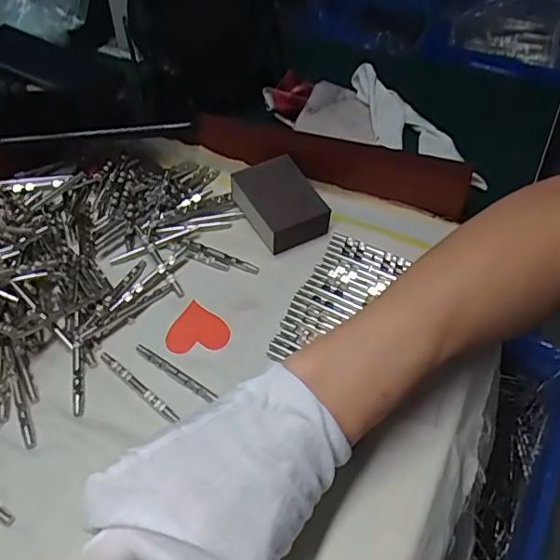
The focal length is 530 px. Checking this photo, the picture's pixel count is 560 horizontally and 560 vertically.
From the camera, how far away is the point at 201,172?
0.44 metres

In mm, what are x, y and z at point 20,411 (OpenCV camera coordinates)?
(-148, 75, 302)

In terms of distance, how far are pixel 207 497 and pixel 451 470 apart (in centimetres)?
14.9

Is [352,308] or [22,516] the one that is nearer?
[22,516]

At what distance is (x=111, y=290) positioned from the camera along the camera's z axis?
35.8 centimetres

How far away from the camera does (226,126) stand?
43.4cm

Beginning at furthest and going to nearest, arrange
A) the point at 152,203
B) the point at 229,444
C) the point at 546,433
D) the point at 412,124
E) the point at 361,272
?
the point at 546,433, the point at 412,124, the point at 152,203, the point at 361,272, the point at 229,444

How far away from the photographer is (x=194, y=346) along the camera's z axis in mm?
331

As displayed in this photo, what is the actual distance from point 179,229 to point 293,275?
9.6 cm

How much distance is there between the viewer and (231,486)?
0.20 metres

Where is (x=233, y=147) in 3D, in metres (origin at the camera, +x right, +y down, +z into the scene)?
(-0.038, -0.108, 0.430)

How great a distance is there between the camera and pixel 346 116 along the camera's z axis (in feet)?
1.63

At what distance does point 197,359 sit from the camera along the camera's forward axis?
326 mm

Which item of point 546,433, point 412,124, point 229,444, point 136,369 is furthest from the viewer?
point 546,433

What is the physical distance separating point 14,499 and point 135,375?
0.09m

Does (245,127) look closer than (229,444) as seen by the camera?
No

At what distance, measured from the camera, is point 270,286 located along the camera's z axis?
14.34 inches

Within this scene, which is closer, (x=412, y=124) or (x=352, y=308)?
(x=352, y=308)

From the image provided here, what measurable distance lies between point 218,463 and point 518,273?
177 mm

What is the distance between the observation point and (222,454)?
8.46 inches

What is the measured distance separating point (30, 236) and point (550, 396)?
0.79 metres

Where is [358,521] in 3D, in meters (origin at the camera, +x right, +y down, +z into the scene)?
(0.038, 0.115, 0.253)

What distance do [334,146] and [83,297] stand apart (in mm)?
219
